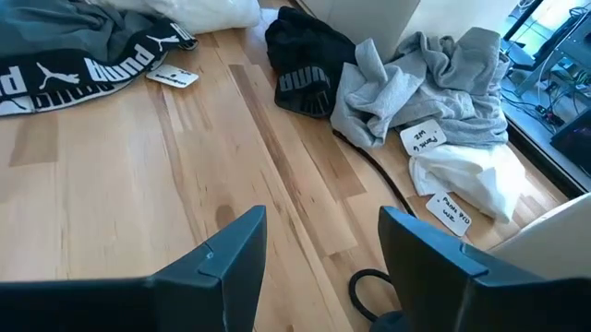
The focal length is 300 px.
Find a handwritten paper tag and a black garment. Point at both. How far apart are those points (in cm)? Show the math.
Handwritten paper tag: at (423, 136), depth ~ 37.0 cm
Black garment: at (308, 52), depth ~ 38.3 cm
Difference in the image plane ~ 17.9 cm
Depth difference = 38.3 - 37.0 = 1.3 cm
Total distance = sqrt(difference in the image plane**2 + depth difference**2) = sqrt(17.9**2 + 1.3**2) = 17.9 cm
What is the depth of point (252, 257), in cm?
8.2
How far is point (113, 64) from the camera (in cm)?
32.6
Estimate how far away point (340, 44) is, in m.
0.407
